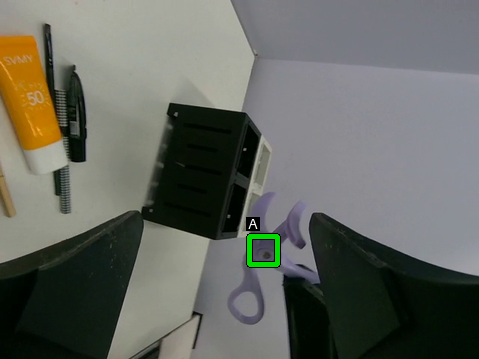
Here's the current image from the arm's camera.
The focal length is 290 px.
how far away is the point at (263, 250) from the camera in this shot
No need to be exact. approximately 16 cm
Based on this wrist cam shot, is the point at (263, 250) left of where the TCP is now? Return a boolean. false
